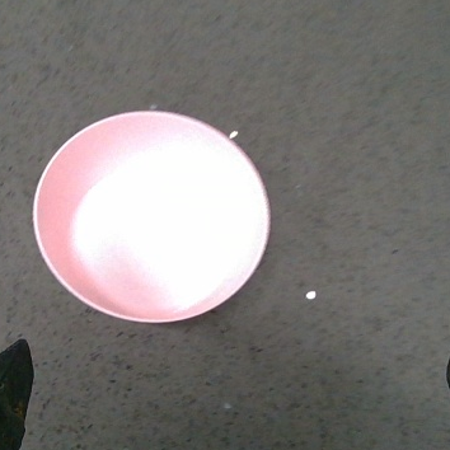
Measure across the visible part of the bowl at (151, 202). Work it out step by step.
Real size: about 11.9 cm
Edge pixels: (33, 216), (268, 216)
Apparent size = 268 - 33 = 235 px
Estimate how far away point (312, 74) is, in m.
0.37
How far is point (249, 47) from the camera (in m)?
0.37
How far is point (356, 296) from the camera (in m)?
0.30
